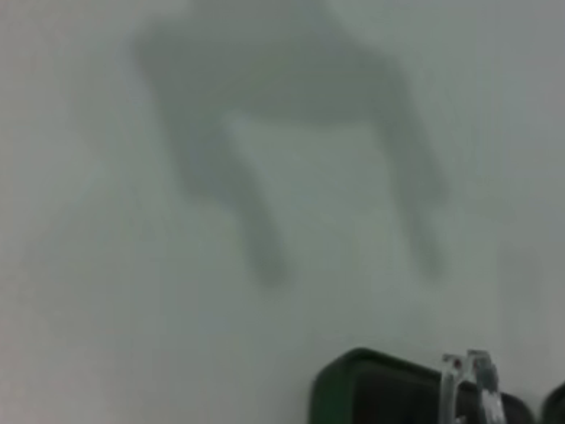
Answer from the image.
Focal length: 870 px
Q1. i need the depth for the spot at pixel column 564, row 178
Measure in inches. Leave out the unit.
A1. 12.8

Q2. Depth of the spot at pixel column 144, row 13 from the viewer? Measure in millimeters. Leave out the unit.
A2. 251

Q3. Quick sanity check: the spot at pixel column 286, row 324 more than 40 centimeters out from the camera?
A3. No

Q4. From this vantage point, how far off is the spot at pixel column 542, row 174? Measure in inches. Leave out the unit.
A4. 12.6

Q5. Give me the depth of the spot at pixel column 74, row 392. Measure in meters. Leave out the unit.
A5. 0.186

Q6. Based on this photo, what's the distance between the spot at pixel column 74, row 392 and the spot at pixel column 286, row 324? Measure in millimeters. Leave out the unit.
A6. 60

